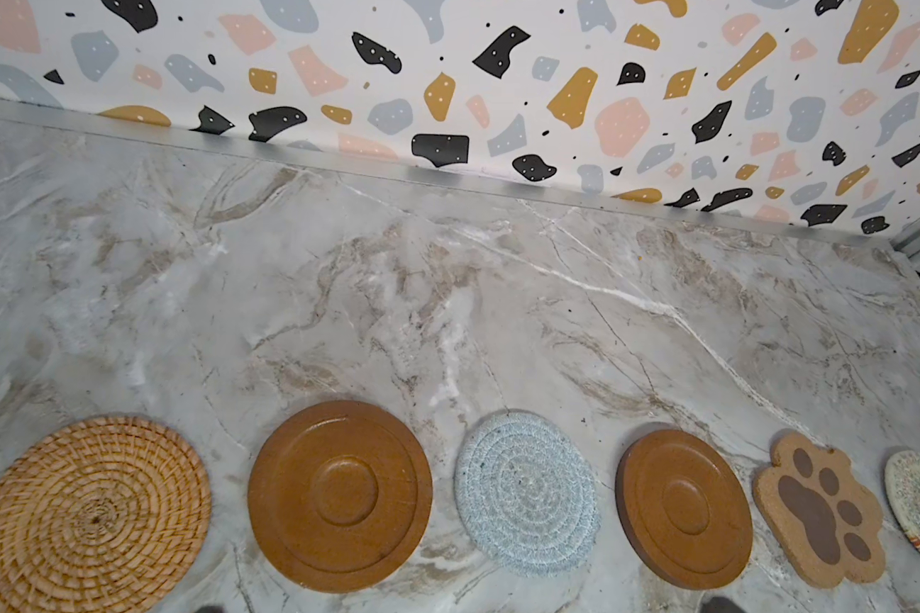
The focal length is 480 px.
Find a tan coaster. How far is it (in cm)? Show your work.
Pixel: (338, 494)
Endpoints: (247, 496), (431, 496)
Apparent size = 431 − 247 = 184 px
Real size ≈ 10.8 cm
Distance from the camera = focal length × real size / apparent size = 480 × 10.8 / 184 = 28.2 cm
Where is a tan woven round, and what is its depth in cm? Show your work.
Pixel: (93, 518)
Endpoints: (20, 457), (161, 597)
Apparent size = √((161 − 20)² + (597 − 457)²) = 199 px
Real size ≈ 10.6 cm
Distance from the camera = focal length × real size / apparent size = 480 × 10.6 / 199 = 25.6 cm
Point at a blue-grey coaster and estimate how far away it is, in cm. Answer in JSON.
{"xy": [523, 473], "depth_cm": 33.3}
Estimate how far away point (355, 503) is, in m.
0.294
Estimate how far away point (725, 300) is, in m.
0.483
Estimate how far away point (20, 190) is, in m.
0.328
